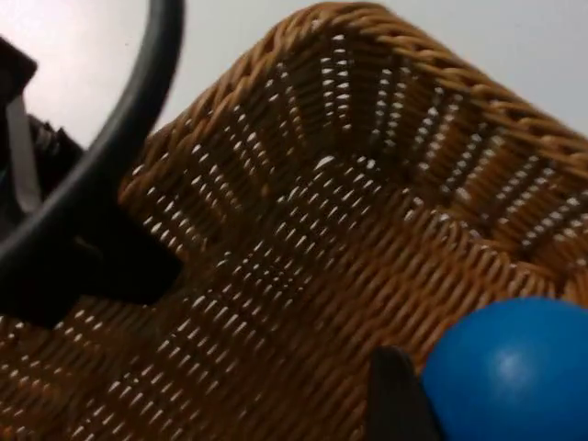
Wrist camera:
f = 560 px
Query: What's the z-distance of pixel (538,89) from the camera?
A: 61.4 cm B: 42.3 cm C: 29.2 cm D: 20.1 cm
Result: B
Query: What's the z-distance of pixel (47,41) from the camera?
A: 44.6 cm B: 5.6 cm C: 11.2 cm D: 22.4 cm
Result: A
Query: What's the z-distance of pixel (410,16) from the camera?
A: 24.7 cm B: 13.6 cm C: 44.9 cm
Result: C
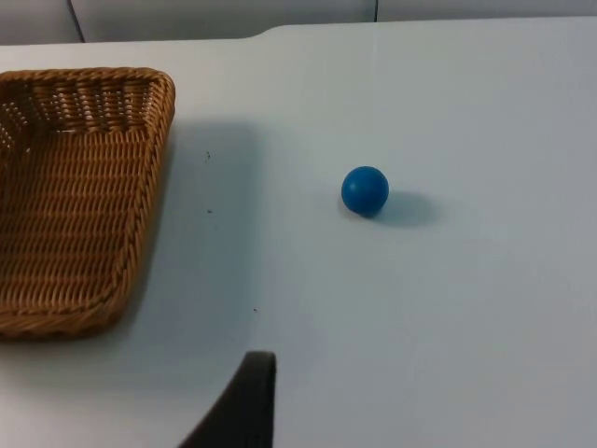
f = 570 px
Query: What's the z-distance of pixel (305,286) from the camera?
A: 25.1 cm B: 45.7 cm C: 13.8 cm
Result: B
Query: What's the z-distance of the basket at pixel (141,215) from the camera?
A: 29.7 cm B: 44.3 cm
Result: B
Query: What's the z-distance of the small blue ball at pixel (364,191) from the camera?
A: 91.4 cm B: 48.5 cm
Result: B
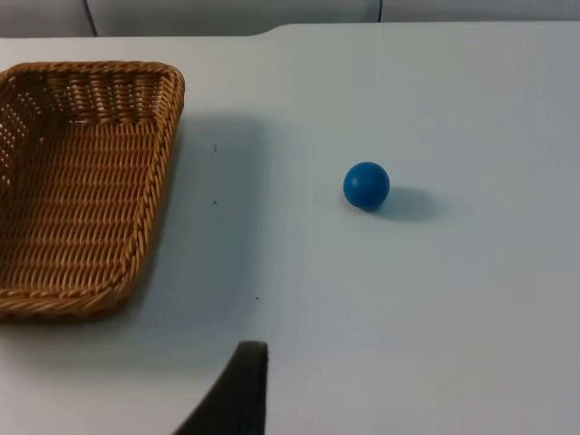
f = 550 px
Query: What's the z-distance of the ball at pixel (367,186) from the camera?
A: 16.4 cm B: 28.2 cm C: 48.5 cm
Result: C
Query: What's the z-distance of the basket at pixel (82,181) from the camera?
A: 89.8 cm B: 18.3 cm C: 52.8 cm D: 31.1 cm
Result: C
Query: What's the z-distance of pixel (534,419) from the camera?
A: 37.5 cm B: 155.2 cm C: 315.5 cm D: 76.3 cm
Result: A
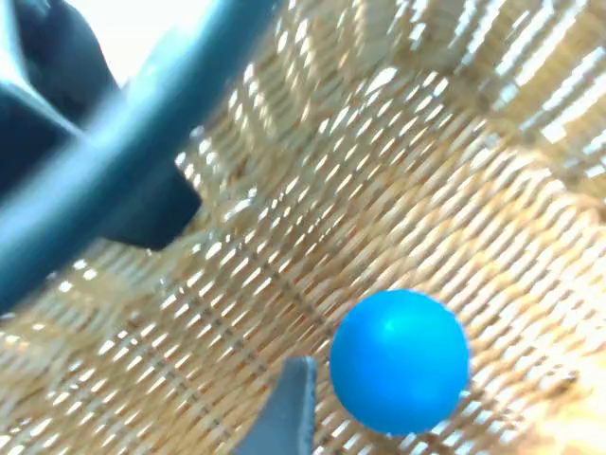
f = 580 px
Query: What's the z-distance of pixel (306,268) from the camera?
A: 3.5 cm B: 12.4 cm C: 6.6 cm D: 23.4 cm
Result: D
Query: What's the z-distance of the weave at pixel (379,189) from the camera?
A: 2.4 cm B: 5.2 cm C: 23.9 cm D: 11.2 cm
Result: C
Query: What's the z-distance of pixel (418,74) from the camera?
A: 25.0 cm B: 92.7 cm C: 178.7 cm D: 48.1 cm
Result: A
